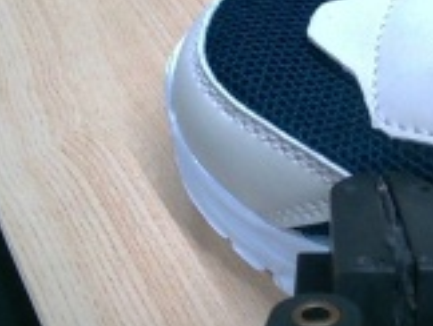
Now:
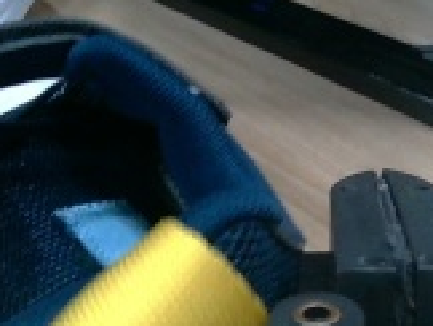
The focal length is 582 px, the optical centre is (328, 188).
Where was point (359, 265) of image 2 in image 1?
on the gripper
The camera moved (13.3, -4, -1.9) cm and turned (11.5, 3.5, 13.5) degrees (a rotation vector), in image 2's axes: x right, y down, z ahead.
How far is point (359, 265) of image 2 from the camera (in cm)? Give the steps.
Same point in image 1: it moves with the camera, so can't triangulate
Estimated depth ≈ 7.9 cm
